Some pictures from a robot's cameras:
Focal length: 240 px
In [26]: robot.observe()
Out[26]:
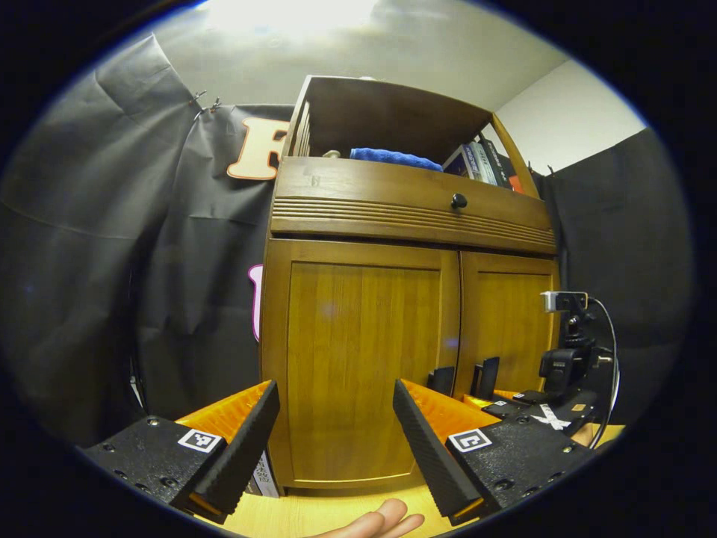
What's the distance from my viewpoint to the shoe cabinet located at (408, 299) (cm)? about 31.0 centimetres
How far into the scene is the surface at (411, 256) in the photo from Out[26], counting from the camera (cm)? about 32.0 centimetres
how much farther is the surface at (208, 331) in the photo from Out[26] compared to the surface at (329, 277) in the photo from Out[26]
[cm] about 25.0 centimetres
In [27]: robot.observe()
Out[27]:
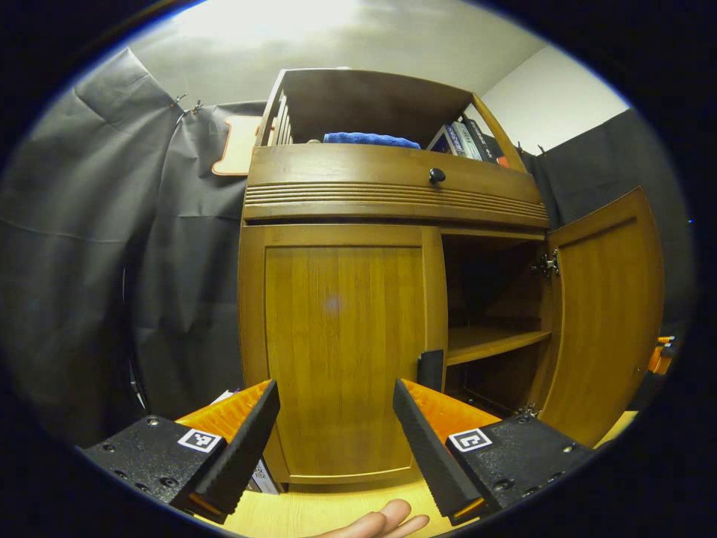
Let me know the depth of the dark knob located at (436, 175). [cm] about 31.6 centimetres
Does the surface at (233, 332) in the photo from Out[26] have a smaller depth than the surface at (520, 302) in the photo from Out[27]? no
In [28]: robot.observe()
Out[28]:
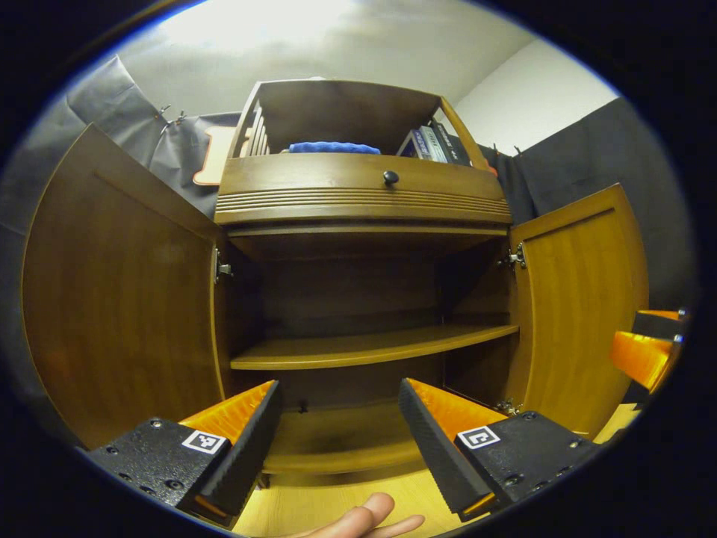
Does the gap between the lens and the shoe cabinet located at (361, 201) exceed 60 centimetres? no
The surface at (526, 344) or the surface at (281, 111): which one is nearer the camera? the surface at (526, 344)
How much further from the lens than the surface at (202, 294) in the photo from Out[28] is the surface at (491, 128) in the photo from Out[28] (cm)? about 105.4 centimetres
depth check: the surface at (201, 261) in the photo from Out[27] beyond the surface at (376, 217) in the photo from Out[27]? yes
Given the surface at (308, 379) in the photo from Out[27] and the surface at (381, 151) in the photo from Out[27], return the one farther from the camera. the surface at (381, 151) in the photo from Out[27]
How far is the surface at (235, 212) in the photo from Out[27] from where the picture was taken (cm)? about 62.0 centimetres
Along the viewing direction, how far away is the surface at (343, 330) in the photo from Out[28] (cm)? about 64.3 centimetres
